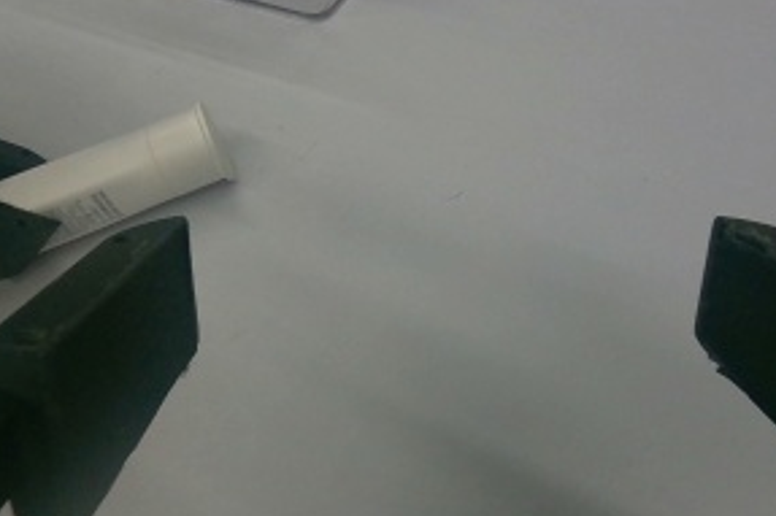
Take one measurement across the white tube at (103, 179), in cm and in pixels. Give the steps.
Real size ≈ 2.3 cm
Edge pixels: (92, 148), (119, 219)
Size in the image = √((119 − 92)² + (219 − 148)²) = 76 px
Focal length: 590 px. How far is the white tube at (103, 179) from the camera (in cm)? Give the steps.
Depth = focal length × real size ÷ size in the image = 590 × 2.3 ÷ 76 = 17.9 cm
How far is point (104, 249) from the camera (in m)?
0.080
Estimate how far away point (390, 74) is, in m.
0.220
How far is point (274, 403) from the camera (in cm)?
15.3
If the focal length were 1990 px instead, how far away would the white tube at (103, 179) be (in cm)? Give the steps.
Depth = focal length × real size ÷ size in the image = 1990 × 2.3 ÷ 76 = 60.2 cm
